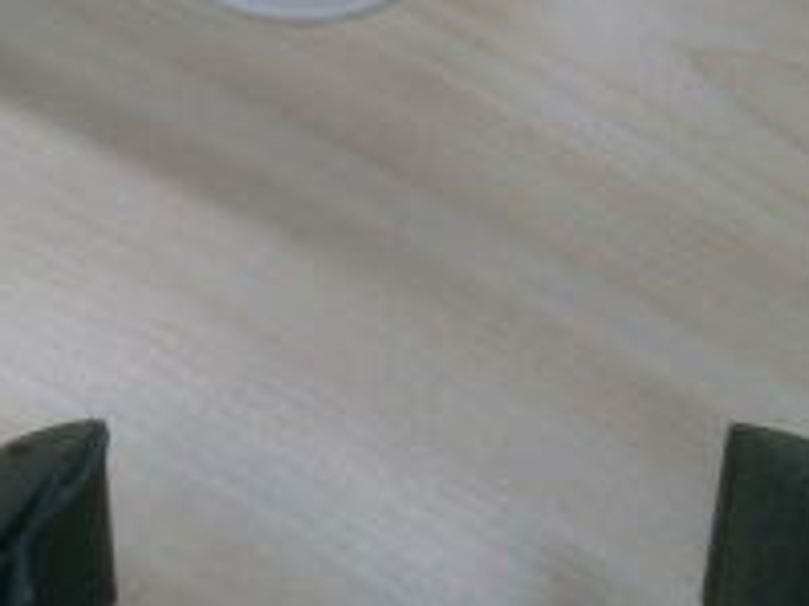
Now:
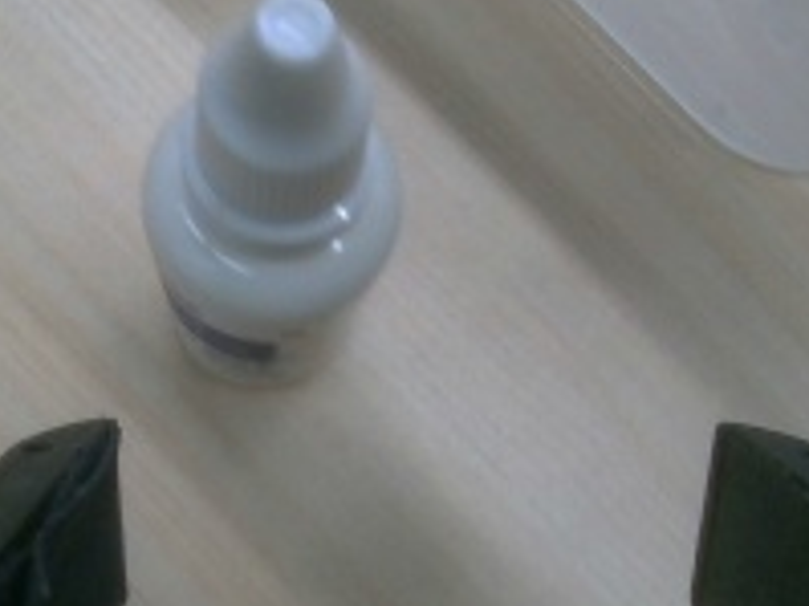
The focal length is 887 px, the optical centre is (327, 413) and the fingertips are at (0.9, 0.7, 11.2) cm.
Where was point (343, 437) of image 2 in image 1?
out of view
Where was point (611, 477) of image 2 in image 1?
[209, 363]
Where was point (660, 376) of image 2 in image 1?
[241, 243]
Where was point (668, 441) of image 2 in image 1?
[265, 305]
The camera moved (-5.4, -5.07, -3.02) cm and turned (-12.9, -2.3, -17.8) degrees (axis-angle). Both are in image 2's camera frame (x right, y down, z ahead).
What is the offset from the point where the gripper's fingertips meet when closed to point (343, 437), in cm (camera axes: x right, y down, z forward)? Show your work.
Same point in image 1: out of view, so can't triangulate
Estimated depth ≈ 14.9 cm
Right of the camera = (x − centre x) × depth ÷ focal length = (343 − 327) × 14.9 ÷ 887 = 0.3 cm
Down from the camera = (y − centre y) × depth ÷ focal length = (437 − 413) × 14.9 ÷ 887 = 0.4 cm
From the fingertips = (right, down, depth) − fingertips = (0.3, 0.4, 14.9) − (0.9, 0.7, 11.2) = (-0.6, -0.3, 3.7) cm
Would closing now pinch that exact spot? no
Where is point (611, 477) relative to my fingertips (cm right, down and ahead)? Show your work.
Same point in image 1: (209, 363)
Lens distortion: small
Corrected for the turn = (209, 363) rotated by (12.9, 2.3, 17.8) degrees = (294, 130)
Shift in y = 130 − 477 = -347 px
Pixels from centre = 130 − 413 = -283 px
Depth = (focal length × move down − pixels from centre × move ahead) ÷ shift = (887 × (-5.07) − (-283) × (-3.02)) ÷ (-347) = (-4497.09 − 854.66) ÷ (-347) = -5351.75 ÷ (-347) = 15.4 cm
Right of the camera = (x − centre x) × depth ÷ focal length = (611 − 327) × 15.4 ÷ 887 = 4.9 cm
Down from the camera = (y − centre y) × depth ÷ focal length = (477 − 413) × 15.4 ÷ 887 = 1.1 cm
From the fingertips = (right, down, depth) − fingertips = (4.9, 1.1, 15.4) − (0.9, 0.7, 11.2) = (4.0, 0.4, 4.2) cm
Would closing now pinch that exact spot? no
